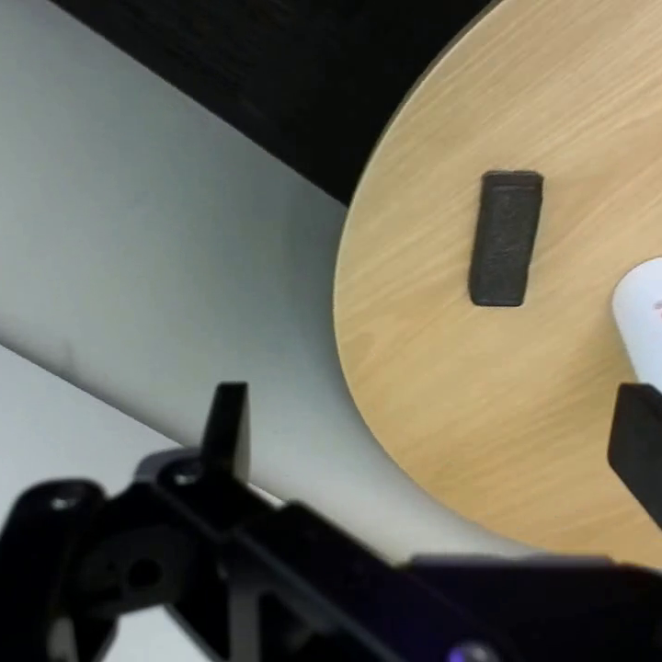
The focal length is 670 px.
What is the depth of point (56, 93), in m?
0.970
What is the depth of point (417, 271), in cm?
66.1
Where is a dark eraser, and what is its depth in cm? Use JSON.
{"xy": [510, 191], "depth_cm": 58.0}
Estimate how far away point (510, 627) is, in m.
0.084
